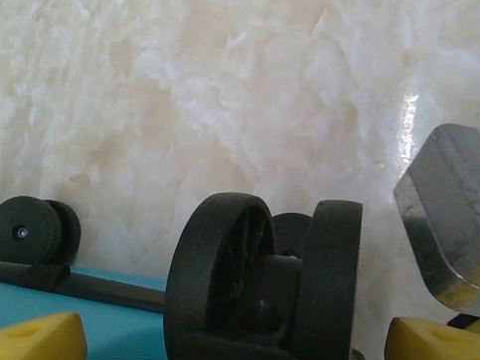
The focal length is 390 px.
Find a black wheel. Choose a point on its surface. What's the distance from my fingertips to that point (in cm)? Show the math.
Where the fingertips would meet: at (235, 335), depth ≈ 9.4 cm
Black wheel: at (226, 233), depth ≈ 9.5 cm
Forward = object depth − fingertip depth = 9.5 − 9.4 = 0.1 cm
Right of the fingertips ≈ -0.2 cm
Down from the fingertips ≈ -2.4 cm
Total distance = √(forward² + right² + down²) = √(0.1² + (-0.2)² + (-2.4)²) = 2.4 cm
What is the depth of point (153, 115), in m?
0.318
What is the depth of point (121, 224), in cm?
31.8
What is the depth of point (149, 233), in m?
0.308
